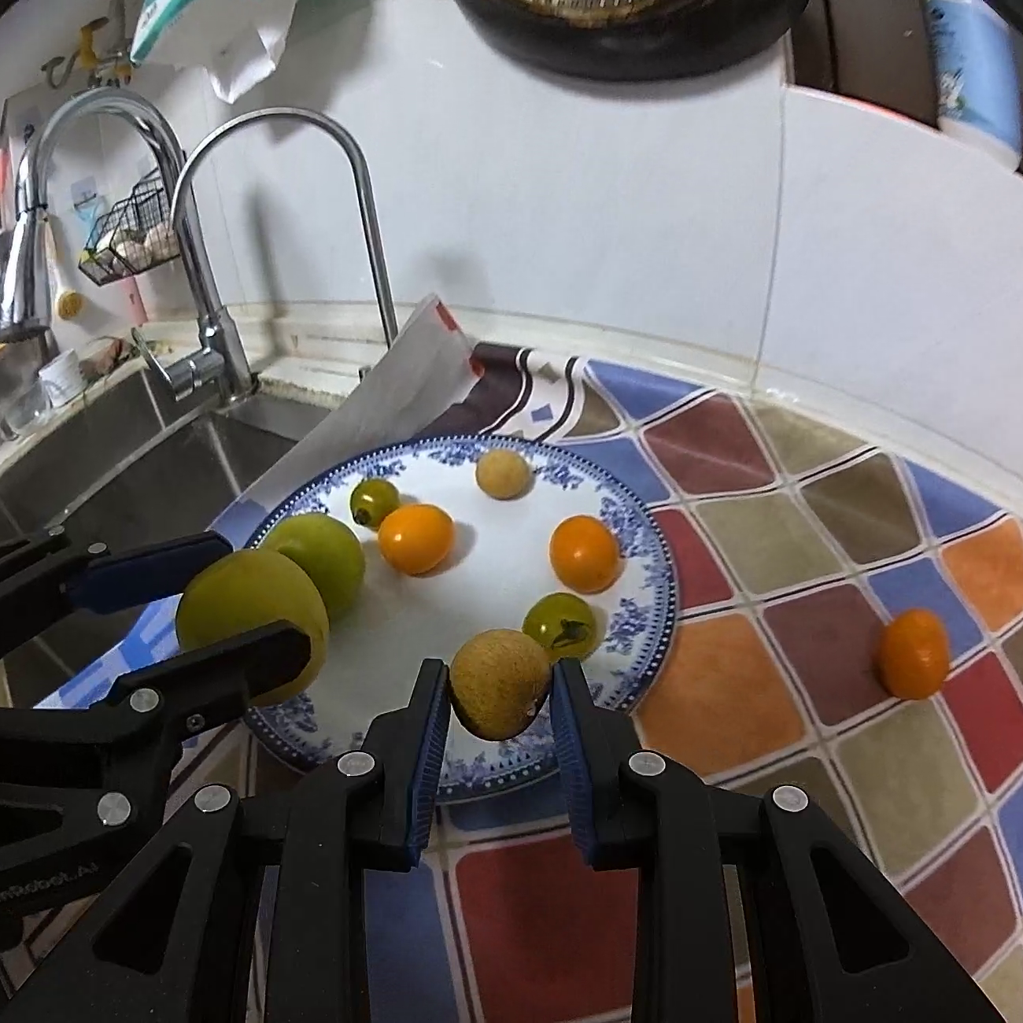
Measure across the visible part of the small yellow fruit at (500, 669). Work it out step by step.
Actual size ≈ 2.8 cm
Opposite edges: (500, 629), (500, 740)
Apparent size = 740 - 629 = 111 px
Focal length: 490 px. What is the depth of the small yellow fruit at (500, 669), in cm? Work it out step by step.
Depth = focal length * actual size / apparent size = 490 * 2.8 / 111 = 12.4 cm
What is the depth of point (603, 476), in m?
0.267
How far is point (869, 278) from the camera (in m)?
0.186
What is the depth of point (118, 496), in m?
0.375
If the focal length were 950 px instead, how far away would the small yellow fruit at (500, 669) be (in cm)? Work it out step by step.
Depth = focal length * actual size / apparent size = 950 * 2.8 / 111 = 24.0 cm
